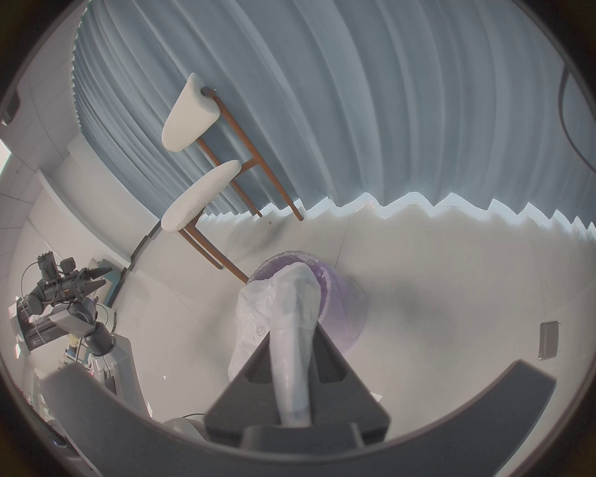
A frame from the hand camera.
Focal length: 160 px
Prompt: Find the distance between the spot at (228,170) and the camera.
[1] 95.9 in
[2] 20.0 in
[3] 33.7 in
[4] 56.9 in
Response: [2]

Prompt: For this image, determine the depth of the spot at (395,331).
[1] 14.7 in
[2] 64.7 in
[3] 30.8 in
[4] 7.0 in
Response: [1]

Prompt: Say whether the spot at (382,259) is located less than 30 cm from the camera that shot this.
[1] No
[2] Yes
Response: [1]

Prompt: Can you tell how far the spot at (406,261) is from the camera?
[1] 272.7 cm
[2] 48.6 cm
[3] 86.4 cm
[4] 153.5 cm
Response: [2]

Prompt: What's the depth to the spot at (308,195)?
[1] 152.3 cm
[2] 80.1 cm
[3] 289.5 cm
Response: [2]

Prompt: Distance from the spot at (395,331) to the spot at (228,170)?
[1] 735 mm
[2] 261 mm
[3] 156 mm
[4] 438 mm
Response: [1]

